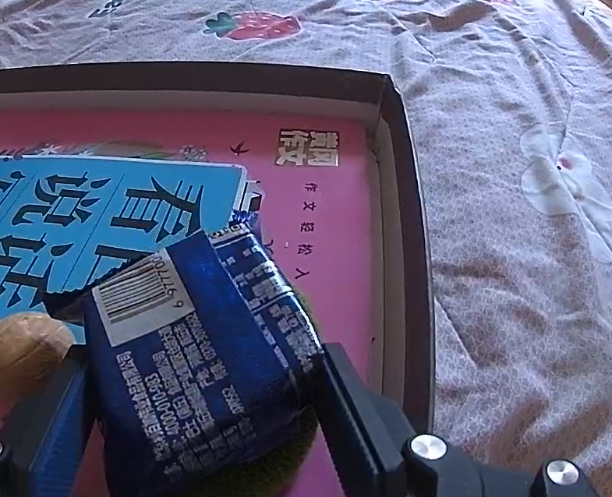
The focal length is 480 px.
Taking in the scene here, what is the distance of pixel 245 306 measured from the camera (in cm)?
10.9

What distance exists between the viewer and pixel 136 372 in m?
0.10

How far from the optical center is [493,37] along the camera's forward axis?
362mm

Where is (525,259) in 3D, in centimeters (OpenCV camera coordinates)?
(9.9, 0.5, 19.9)

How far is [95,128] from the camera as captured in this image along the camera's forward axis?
24.8 cm

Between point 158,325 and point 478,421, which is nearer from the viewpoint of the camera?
point 158,325

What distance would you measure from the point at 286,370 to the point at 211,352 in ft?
0.06

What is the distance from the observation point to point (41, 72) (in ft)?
0.82

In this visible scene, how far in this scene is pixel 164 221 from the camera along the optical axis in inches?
7.79

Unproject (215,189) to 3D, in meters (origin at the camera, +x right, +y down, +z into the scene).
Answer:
(-0.041, -0.027, 0.214)

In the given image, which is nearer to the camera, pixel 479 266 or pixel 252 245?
pixel 252 245

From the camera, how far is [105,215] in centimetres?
19.8

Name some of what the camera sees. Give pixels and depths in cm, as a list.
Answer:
- blue snack packet (205, 373): 9.8 cm
- walnut (22, 354): 11.6 cm
- shallow pink-lined tray (408, 186): 18.4 cm
- green scrunchie (260, 482): 11.0 cm

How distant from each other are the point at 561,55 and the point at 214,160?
32.7 cm

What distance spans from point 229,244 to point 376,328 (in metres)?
0.07

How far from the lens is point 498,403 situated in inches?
6.04

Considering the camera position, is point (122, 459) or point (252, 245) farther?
point (252, 245)

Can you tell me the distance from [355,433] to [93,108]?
25.1 centimetres
